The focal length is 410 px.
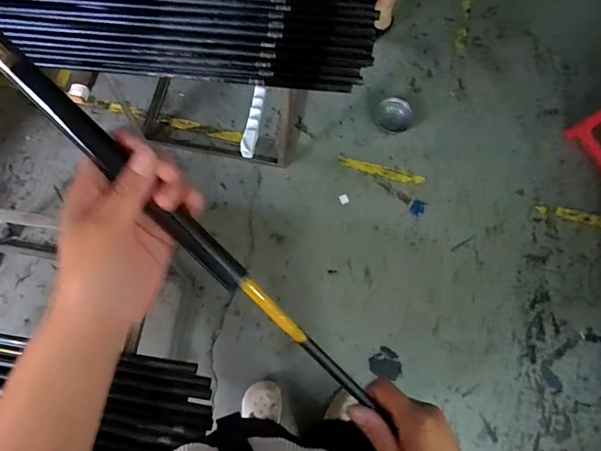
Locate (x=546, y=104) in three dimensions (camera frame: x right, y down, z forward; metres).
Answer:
(0.874, -0.432, 1.532)

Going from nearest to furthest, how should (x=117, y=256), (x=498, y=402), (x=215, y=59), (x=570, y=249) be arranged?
(x=117, y=256), (x=215, y=59), (x=498, y=402), (x=570, y=249)

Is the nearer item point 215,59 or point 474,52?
point 215,59

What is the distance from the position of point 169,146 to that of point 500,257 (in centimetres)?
114.3

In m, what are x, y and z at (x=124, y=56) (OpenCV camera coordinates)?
(-0.389, -0.374, 0.882)

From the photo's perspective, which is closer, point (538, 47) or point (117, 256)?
point (117, 256)

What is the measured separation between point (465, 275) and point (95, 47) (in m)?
1.209

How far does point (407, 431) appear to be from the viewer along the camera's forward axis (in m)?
0.326

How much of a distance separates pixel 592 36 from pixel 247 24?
4.422 ft

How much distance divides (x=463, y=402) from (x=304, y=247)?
65.1cm

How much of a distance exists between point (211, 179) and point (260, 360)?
2.033 ft

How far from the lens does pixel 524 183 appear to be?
57.18 inches

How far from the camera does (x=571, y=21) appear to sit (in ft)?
5.116

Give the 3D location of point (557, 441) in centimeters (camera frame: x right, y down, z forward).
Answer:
(71.3, 60.2, 119.3)

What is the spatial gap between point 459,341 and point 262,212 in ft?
2.399

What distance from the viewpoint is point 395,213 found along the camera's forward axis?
4.574 feet

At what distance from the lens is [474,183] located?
1464 mm

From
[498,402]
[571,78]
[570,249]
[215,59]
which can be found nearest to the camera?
[215,59]

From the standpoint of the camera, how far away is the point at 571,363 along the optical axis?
50.24 inches

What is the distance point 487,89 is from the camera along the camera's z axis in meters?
1.586

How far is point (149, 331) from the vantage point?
123.1 centimetres

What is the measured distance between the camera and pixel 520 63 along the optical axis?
1587 mm

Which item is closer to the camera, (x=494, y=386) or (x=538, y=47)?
(x=494, y=386)
